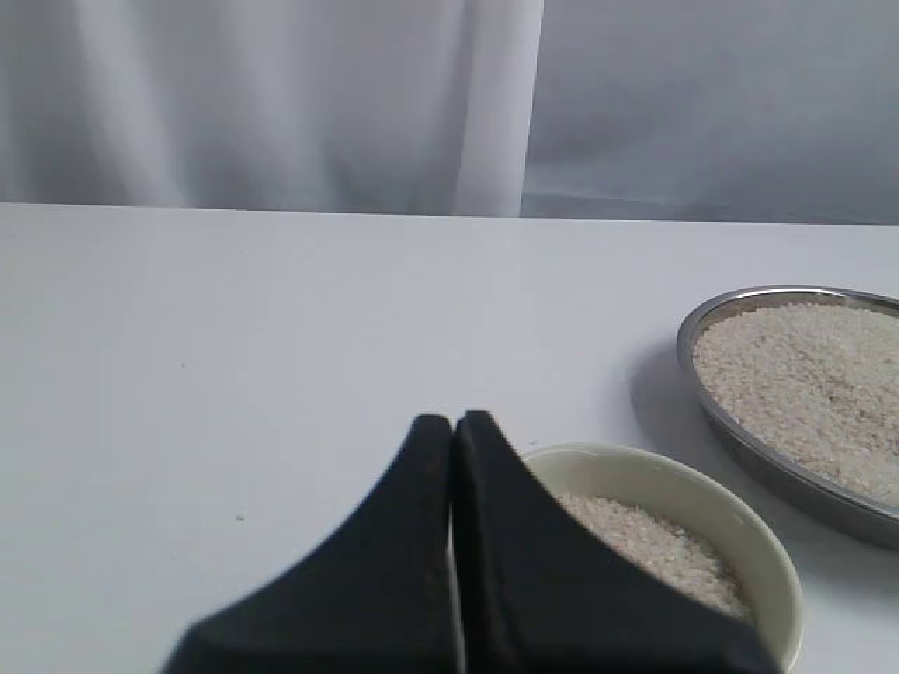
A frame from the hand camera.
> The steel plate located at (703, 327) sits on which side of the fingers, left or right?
Right
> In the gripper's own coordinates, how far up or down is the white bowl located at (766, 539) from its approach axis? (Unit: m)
0.114 m down
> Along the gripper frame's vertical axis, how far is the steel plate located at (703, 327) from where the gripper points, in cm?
9.7 cm down
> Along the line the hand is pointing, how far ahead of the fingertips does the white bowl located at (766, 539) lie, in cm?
12.8 cm
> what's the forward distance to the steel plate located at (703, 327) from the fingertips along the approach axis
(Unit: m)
0.309 m
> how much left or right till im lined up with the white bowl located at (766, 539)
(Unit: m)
0.126 m to the right
